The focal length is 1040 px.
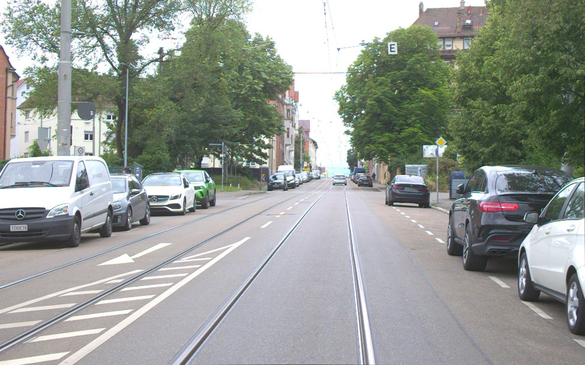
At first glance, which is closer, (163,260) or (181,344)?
(181,344)

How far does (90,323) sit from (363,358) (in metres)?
3.11

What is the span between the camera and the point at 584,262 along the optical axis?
33.8 ft

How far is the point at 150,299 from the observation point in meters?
12.0

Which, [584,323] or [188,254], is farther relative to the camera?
[188,254]

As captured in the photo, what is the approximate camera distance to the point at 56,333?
9646mm

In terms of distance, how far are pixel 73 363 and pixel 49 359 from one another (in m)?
0.24

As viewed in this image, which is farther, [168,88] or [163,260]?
[168,88]

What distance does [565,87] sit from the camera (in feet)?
89.8

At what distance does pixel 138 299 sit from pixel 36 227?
8672 millimetres

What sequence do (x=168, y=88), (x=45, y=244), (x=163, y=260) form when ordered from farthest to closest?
(x=168, y=88), (x=45, y=244), (x=163, y=260)

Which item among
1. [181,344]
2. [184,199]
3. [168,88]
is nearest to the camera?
[181,344]

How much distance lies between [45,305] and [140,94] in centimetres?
6255

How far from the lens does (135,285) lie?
13587 mm

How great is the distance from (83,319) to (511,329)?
4.30 m

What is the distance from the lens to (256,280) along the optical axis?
45.7 ft

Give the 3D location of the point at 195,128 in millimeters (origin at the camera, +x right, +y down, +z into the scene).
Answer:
(-6540, -3408, 71670)

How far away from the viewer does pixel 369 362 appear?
27.4 ft

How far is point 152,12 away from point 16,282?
5889cm

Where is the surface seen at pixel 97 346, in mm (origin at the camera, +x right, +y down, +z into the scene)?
(-1637, 1415, 8863)

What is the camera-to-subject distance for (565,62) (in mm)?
26925

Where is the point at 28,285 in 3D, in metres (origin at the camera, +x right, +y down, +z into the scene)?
(-3.39, 1.37, 13.52)

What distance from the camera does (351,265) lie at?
16.2 meters
